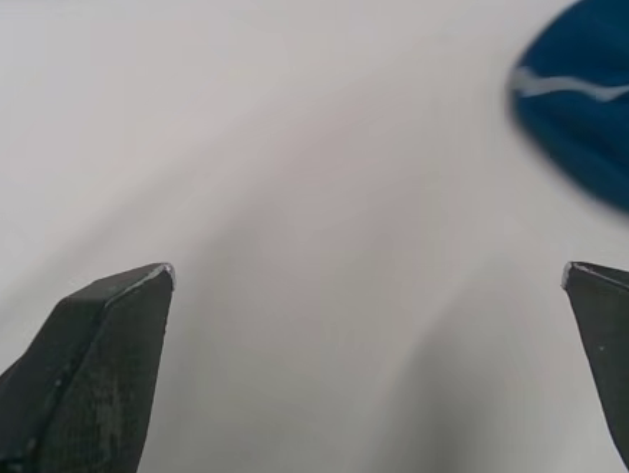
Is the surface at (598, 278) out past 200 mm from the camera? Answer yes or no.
no

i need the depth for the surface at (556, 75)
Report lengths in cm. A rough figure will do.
18 cm

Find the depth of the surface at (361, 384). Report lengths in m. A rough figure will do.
0.13 m

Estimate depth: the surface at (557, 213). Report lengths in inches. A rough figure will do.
6 in

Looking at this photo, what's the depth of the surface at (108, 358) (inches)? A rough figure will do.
3 in

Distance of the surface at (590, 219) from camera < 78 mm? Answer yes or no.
no

